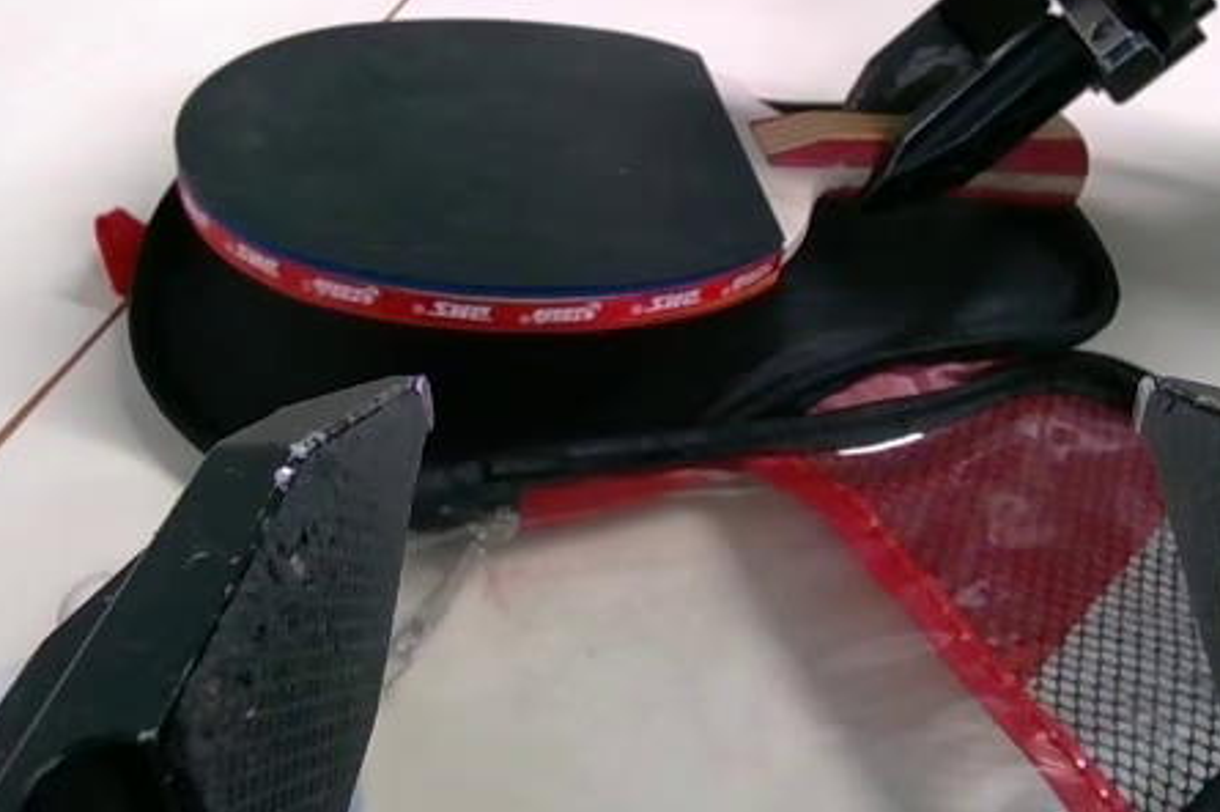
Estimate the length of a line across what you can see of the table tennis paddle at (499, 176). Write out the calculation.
True span ≈ 15.4 cm
Edge pixels: (177, 152), (814, 201)
Span in the image = √((814 − 177)² + (201 − 152)²) = 639 px
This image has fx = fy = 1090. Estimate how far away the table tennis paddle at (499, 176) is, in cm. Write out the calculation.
Distance from the camera = focal length × true span ÷ span in the image = 1090 × 15.4 ÷ 639 = 26.3 cm
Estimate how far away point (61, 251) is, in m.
0.300
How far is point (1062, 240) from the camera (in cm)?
31.1
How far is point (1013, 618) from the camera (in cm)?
23.3
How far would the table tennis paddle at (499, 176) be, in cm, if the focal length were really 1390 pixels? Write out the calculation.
Distance from the camera = focal length × true span ÷ span in the image = 1390 × 15.4 ÷ 639 = 33.5 cm
